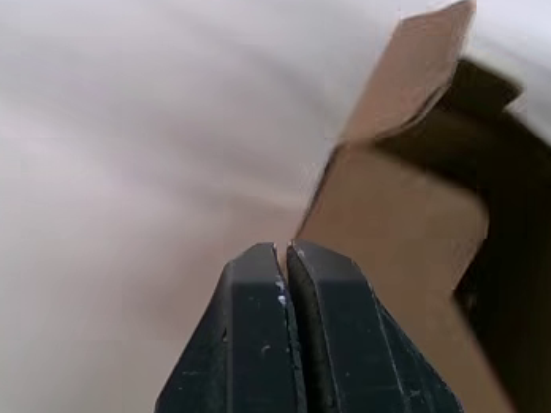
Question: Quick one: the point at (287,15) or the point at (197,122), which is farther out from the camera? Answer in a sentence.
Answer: The point at (287,15) is farther.

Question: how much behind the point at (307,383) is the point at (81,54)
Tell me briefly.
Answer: About 6.8 inches.

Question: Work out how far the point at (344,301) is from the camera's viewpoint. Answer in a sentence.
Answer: It's roughly 2.8 inches from the lens.

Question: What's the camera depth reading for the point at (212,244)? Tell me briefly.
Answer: About 8.0 inches.

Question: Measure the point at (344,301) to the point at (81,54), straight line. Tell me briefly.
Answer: approx 7.8 inches

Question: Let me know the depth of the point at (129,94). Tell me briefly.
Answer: 9.2 inches.

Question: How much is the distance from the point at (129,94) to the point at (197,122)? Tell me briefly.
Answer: Roughly 1.1 inches.

